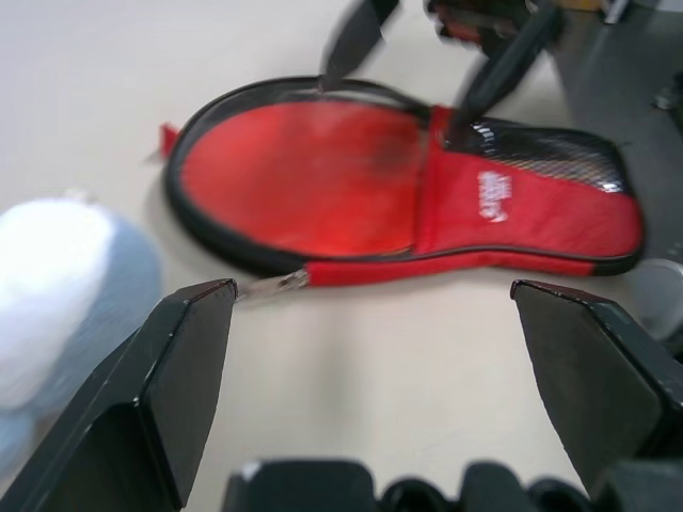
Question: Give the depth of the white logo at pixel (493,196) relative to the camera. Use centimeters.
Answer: 22.7 centimeters, roughly.

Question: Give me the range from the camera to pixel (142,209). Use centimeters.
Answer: I'd estimate 23.6 centimeters.

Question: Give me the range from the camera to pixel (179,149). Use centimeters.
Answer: Maybe 24.4 centimeters.

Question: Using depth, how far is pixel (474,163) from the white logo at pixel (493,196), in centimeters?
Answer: Somewhere around 2.5 centimeters.

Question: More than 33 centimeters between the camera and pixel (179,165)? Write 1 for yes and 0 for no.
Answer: 0

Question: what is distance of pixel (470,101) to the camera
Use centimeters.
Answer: Close to 17.8 centimeters.

